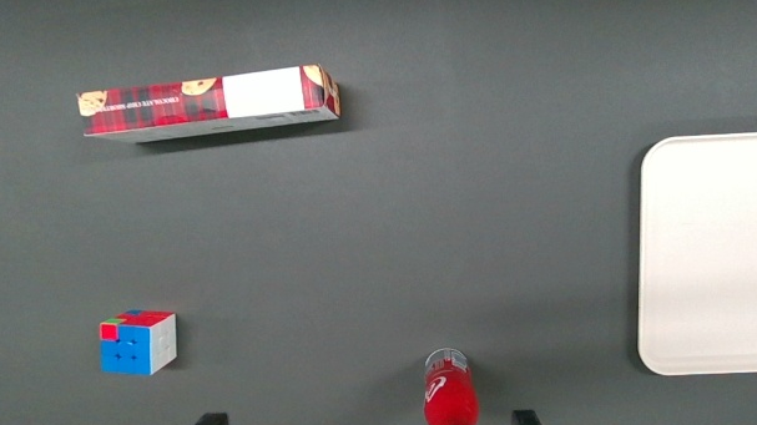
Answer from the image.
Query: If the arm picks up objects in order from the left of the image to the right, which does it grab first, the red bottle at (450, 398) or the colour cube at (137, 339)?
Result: the colour cube
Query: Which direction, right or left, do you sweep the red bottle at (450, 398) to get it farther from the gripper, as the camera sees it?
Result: right
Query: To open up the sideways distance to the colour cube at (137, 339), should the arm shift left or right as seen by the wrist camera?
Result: right
